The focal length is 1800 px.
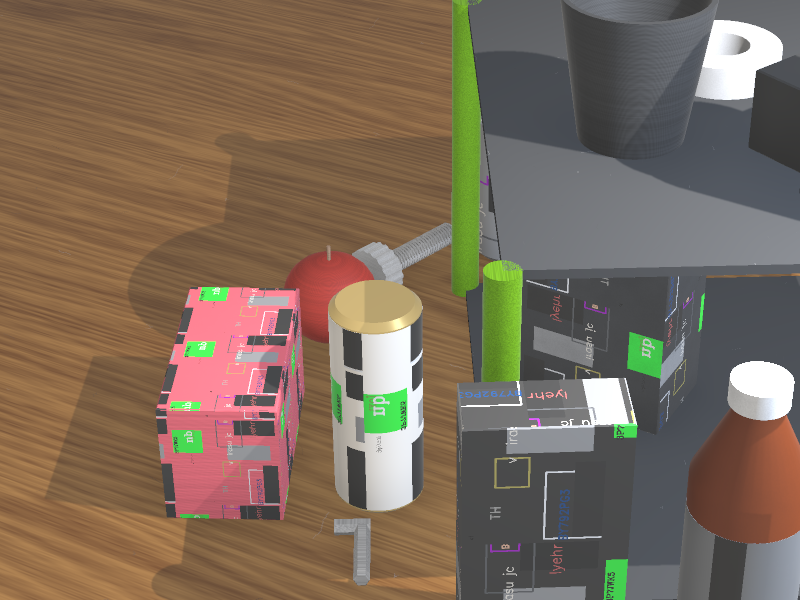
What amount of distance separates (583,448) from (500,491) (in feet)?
0.148

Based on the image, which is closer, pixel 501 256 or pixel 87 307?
pixel 501 256

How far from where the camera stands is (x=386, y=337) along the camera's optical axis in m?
0.992

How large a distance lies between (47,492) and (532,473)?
0.364m

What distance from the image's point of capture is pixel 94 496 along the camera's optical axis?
1080 millimetres

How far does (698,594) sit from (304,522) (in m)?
0.260

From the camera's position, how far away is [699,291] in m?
1.112

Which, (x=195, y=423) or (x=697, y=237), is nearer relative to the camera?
(x=697, y=237)

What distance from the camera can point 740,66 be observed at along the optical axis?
1.019m

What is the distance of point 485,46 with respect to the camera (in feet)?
3.581

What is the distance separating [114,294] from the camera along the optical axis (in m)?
1.271

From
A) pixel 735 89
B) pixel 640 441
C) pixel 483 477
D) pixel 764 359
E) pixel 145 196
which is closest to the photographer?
pixel 483 477

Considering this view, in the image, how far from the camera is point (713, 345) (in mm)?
1197

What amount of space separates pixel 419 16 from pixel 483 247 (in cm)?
44.3

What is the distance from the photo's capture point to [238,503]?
1053mm

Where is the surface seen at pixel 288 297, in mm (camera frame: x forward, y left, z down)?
(1116, 69, -2)

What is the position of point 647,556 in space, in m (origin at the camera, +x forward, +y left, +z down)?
(1.019, -0.140, 0.145)
